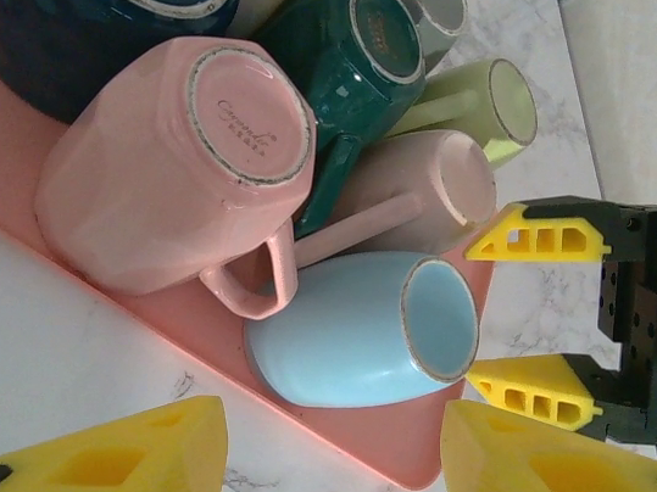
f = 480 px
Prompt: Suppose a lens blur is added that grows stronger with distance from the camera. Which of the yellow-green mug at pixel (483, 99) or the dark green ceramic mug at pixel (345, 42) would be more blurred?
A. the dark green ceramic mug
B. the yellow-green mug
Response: B.

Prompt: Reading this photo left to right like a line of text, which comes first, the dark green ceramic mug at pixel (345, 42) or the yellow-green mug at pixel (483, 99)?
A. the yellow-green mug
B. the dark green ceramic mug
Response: B.

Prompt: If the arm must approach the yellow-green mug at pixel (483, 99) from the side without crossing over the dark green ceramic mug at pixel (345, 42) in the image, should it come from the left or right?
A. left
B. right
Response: B.

